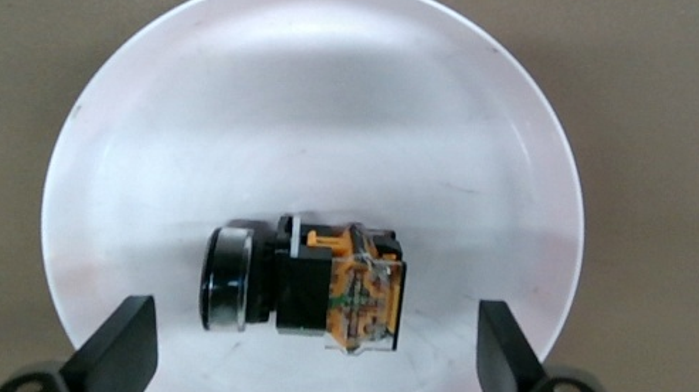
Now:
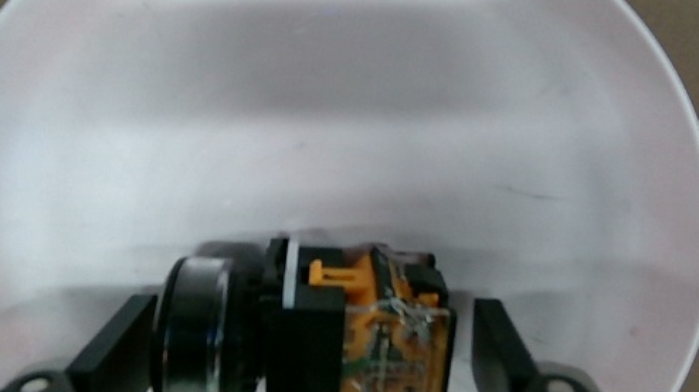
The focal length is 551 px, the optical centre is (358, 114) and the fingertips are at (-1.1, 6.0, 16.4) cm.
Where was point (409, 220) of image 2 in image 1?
[377, 206]
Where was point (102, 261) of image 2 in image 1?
[156, 232]
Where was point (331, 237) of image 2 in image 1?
[322, 217]
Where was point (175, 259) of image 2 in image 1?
[212, 229]
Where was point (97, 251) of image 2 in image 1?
[153, 225]
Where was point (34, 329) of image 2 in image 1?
[103, 279]
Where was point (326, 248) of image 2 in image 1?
[319, 225]
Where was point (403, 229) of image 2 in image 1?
[373, 213]
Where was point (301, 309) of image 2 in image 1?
[302, 258]
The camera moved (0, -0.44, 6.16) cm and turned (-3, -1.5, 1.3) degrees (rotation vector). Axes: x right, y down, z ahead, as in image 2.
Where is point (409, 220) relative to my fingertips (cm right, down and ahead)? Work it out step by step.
Same point in image 1: (377, 206)
Lens distortion: small
Without the rotation = (377, 206) rotated by (3, 1.5, -1.3) degrees = (393, 176)
Shift in y = 176 - 220 = -44 px
Pixels from centre = 176 - 114 = 62 px
Depth = (focal length * move down - pixels from centre * move ahead) / shift = (551 * (-0.44) - 62 * 6.16) / (-44) = (-242.44 - 381.92) / (-44) = -624.36 / (-44) = 14.2 cm
Right of the camera = (x - centre x) * depth / focal length = (409 - 358) * 14.2 / 551 = 1.3 cm
Down from the camera = (y - centre y) * depth / focal length = (220 - 114) * 14.2 / 551 = 2.7 cm
Offset = (right, down, depth) - fingertips = (1.3, 2.7, 14.2) - (-1.1, 6.0, 16.4) = (2.4, -3.3, -2.2) cm
Between the fingers? no
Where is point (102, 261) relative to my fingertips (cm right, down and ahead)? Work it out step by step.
Same point in image 1: (156, 232)
Lens distortion: small
Without the rotation = (156, 232) rotated by (3, 1.5, -1.3) degrees = (176, 205)
Shift in x = 176 - 102 = 74 px
Pixels from centre = 176 - 358 = -182 px
Depth = (focal length * move right - pixels from centre * move ahead) / shift = (551 * 0 - (-182) * 6.16) / 74 = (0 - (-1121.12)) / 74 = 1121.12 / 74 = 15.2 cm
Right of the camera = (x - centre x) * depth / focal length = (102 - 358) * 15.2 / 551 = -7.1 cm
Down from the camera = (y - centre y) * depth / focal length = (261 - 114) * 15.2 / 551 = 4.1 cm
Offset = (right, down, depth) - fingertips = (-7.1, 4.1, 15.2) - (-1.1, 6.0, 16.4) = (-6.0, -1.9, -1.2) cm
Between the fingers? no
